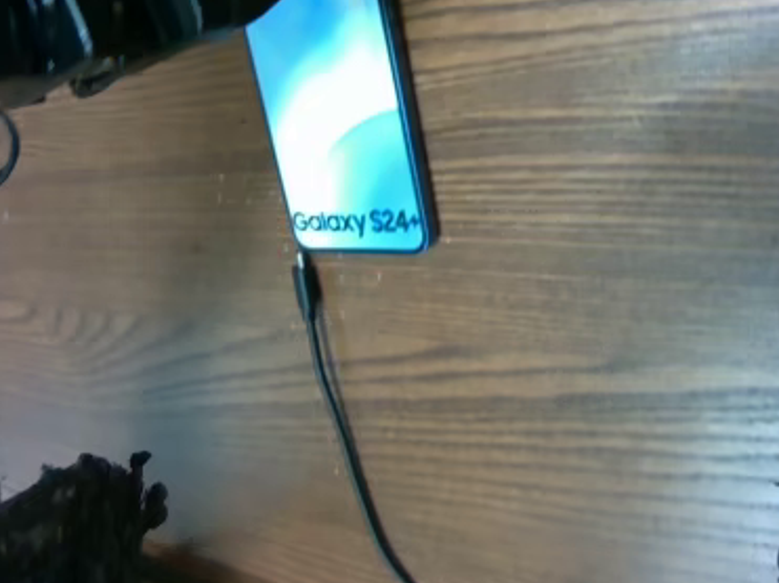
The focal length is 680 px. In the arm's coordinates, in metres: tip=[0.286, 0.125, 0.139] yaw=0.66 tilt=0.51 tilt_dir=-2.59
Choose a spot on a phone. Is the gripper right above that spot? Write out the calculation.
Phone: pixel (326, 38)
Going straight down, the gripper lands at: (701, 210)
Gap right in the picture ≈ -0.144 m
Gap up in the picture ≈ 0.046 m
Picture right, in the arm's axes = (cos(yaw), sin(yaw)) = (cos(0.66), sin(0.66)) = (0.790, 0.613)
Picture up, in the arm's axes = (-sin(yaw), cos(yaw)) = (-0.613, 0.790)
Move = gap right × picture right + gap up × picture up = -0.144 × (0.790, 0.613) + 0.046 × (-0.613, 0.790) = (-0.142, -0.052) m
Goal = tip + move = (0.286, 0.125) + (-0.142, -0.052) = (0.144, 0.073) m
Length of the move = √((-0.142)² + (-0.052)²) = 0.151 m
Lined up (within 0.02 m)? 0.151 ≥ 0.02, so no
